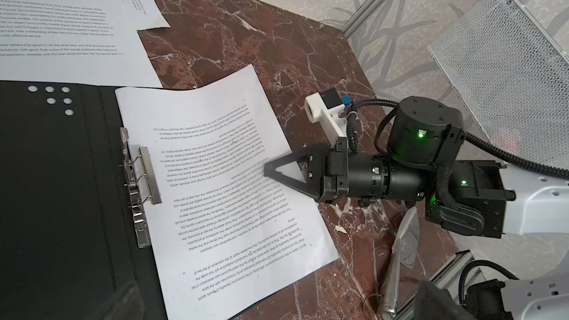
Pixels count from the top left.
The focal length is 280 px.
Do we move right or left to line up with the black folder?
left
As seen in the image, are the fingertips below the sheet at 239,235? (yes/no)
yes
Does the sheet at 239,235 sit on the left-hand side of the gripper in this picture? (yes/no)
yes
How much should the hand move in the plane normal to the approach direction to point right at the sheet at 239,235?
4.7 cm left, 18.7 cm down
